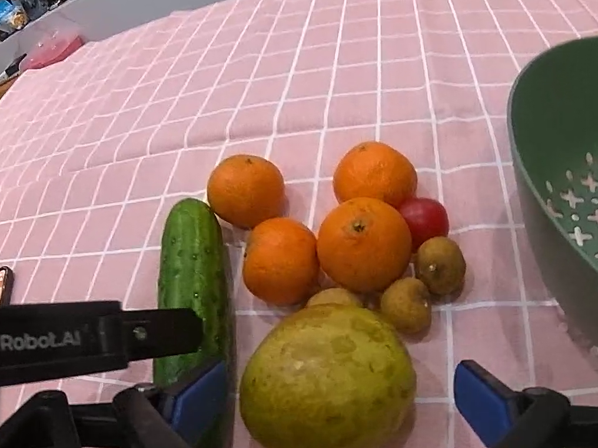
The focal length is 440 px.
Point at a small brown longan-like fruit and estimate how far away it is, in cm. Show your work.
Position in the image: (441, 265)
Opposite edges: (425, 240), (455, 296)
Span in pixels = sqrt((455 - 425)^2 + (296 - 240)^2) = 64 px
Real span: about 3.1 cm
Depth = focal length * real span / span in pixels = 440 * 3.1 / 64 = 21.3 cm
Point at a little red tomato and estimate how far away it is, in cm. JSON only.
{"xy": [425, 217], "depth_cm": 22.0}
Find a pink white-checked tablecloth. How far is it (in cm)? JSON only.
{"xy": [349, 42], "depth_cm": 38.0}
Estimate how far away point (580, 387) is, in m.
0.178
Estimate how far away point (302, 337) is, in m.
0.152
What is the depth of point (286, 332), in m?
0.157
